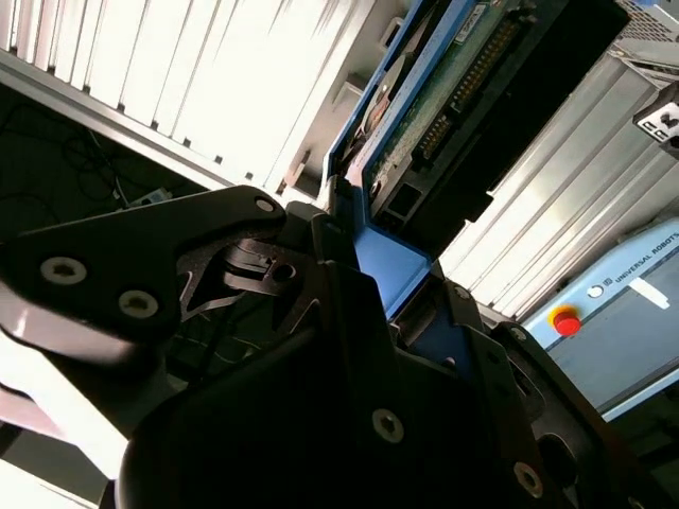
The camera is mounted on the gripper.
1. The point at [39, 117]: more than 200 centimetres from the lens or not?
No
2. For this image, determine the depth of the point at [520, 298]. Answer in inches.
21.8 inches
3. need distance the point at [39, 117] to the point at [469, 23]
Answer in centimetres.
155.1 centimetres
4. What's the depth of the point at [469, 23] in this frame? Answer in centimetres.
12.3 centimetres
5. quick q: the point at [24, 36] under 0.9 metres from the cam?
Yes
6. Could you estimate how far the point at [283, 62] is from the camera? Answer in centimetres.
42.7 centimetres
